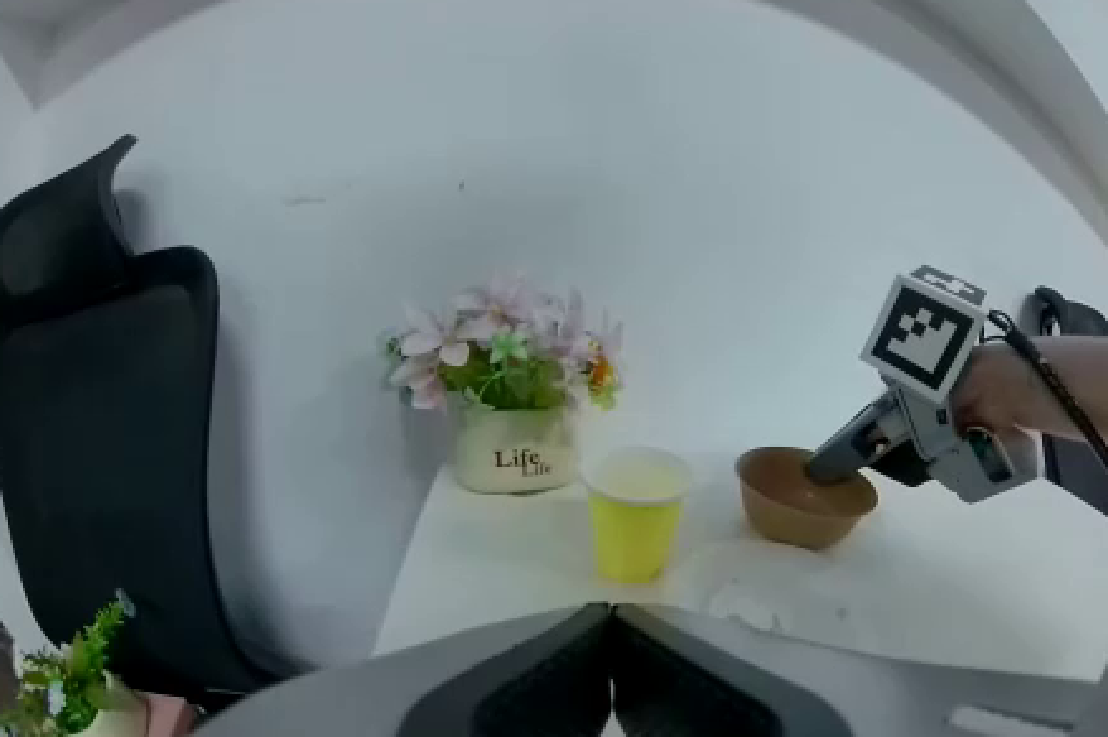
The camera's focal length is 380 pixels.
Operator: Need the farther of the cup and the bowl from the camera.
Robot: bowl
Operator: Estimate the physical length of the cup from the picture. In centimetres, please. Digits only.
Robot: 9.4
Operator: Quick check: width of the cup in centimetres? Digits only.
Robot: 5.6
